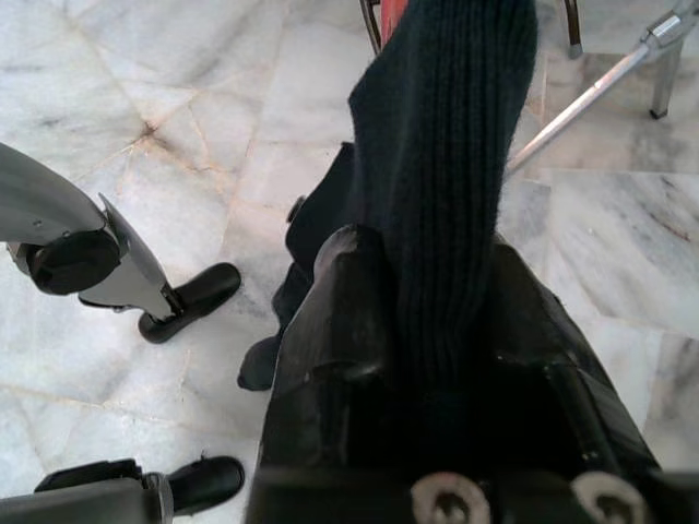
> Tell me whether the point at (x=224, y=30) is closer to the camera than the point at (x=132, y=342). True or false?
false
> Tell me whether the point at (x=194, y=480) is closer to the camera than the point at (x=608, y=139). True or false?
true
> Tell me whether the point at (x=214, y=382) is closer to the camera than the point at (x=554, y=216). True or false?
true
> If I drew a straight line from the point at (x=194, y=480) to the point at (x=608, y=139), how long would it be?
about 1.004 metres
